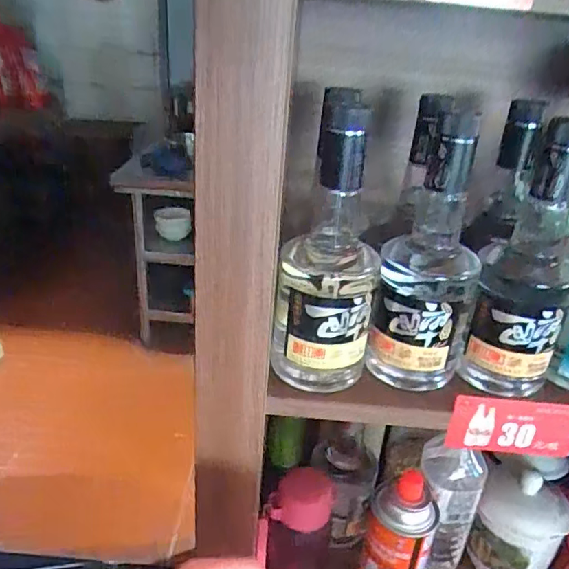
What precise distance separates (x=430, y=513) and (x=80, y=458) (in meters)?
1.692

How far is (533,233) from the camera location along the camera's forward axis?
43.8 cm

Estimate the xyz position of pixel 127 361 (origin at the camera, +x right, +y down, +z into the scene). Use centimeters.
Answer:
(-64.5, 31.5, 222.0)

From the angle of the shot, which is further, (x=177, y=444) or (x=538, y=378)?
(x=177, y=444)

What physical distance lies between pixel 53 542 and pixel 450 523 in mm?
1687

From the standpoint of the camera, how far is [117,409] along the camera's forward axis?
2.057 m

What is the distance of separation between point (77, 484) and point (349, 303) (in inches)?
70.28

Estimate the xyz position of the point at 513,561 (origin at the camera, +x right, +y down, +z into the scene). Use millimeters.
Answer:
(254, 308, 600)

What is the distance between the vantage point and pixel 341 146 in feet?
1.279

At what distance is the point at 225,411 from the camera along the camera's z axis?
45.0cm

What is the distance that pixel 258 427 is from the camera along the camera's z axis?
1.472 feet

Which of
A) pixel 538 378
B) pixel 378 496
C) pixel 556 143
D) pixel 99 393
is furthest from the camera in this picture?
pixel 99 393

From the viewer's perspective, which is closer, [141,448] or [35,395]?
[141,448]

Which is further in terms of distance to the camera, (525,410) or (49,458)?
(49,458)

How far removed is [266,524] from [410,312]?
0.330 m

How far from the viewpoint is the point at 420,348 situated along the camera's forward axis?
443 millimetres

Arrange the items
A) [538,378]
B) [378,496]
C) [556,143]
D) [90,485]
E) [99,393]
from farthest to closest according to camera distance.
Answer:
[99,393], [90,485], [378,496], [538,378], [556,143]

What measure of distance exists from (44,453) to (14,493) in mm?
152

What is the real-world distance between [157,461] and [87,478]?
0.794 ft

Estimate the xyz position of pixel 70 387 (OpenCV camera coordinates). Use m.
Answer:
(-0.856, 0.414, 2.161)

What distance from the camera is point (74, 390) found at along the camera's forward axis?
7.051 ft

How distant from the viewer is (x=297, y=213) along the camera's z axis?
0.642m

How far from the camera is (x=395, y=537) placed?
526 millimetres
